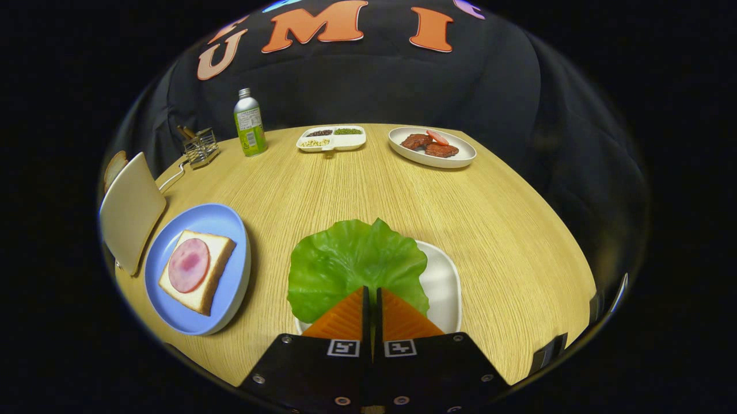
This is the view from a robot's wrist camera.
**Please compare point (452,177) and the blue plate at pixel (231,230) and say which is nearer to the camera.**
blue plate at pixel (231,230)

**Please compare the big green lettuce leaf at pixel (354,264) and the green bottle at pixel (250,123) and say which is nearer to the camera.**
big green lettuce leaf

**Please compare point (312,264) and point (405,176) and say which is nearer to the camera.**
point (312,264)

**Please compare the white tray at pixel (443,287) and point (312,123) and say which is nearer to the camera.**
white tray at pixel (443,287)

**Please compare point (353,230) and point (324,341) and say which is nearer to the camera.**
point (324,341)

